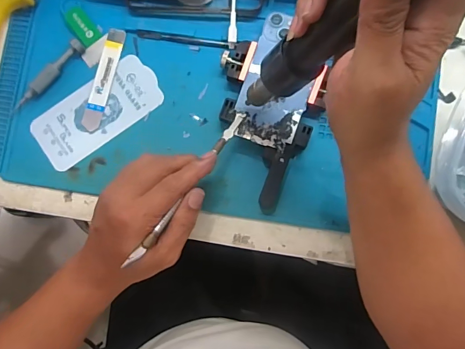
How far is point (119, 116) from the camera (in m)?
0.43
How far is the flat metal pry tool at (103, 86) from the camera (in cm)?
43.5
